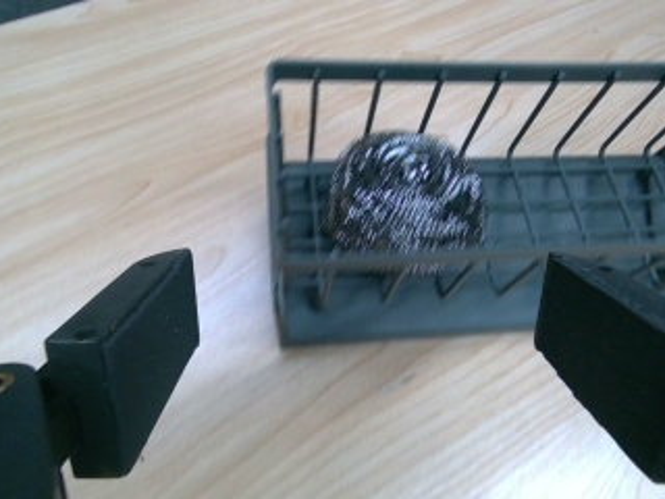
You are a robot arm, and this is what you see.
est. distance the ball at (408,196) to the basket floor at (570,196):
4.8 inches
deeper object, the ball at (408,196) vs the basket floor at (570,196):
the basket floor
point (449,204) camera depth:
7.2 inches
point (190,369) depth from viewpoint:
8.9 inches
range to point (391,421):
8.8 inches
point (65,63) camera depth:
12.1 inches
